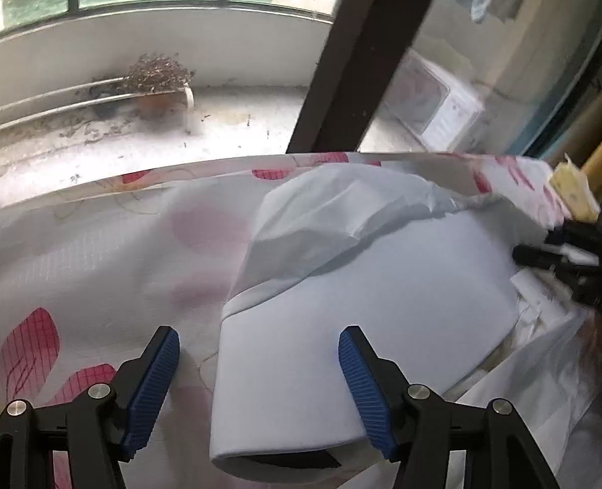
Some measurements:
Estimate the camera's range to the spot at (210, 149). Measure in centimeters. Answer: 125.5cm
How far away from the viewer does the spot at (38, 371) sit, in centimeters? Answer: 8.4cm
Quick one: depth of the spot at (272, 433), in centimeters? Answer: 9.1cm
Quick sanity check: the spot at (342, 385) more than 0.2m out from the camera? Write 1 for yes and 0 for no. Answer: 0
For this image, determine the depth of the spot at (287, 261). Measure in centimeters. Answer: 14.2cm
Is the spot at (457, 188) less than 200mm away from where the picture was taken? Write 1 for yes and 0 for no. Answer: 0
